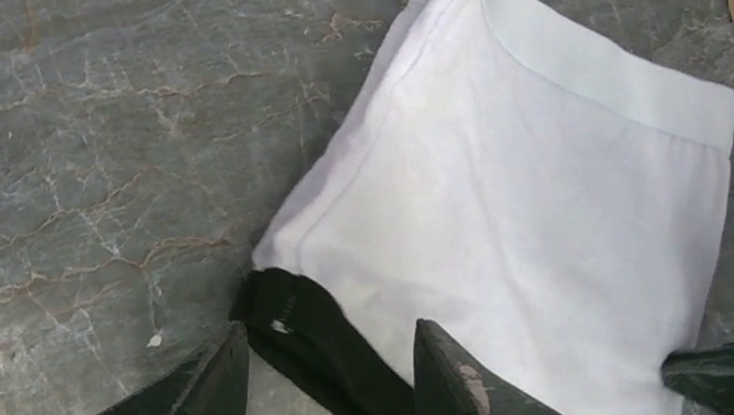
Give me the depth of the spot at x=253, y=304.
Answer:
207 millimetres
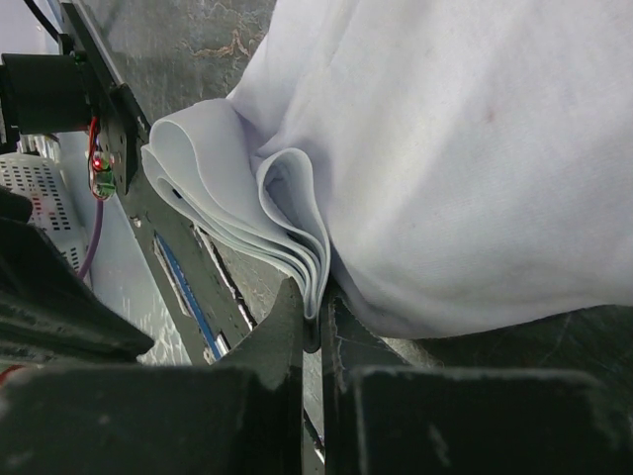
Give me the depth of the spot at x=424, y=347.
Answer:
127 millimetres
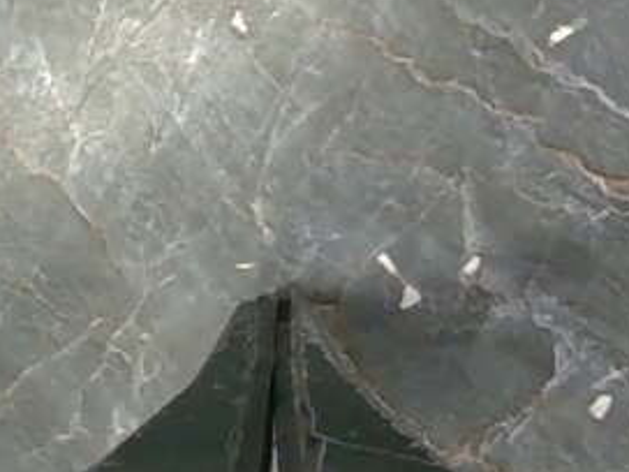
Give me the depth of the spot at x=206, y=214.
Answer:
153 millimetres
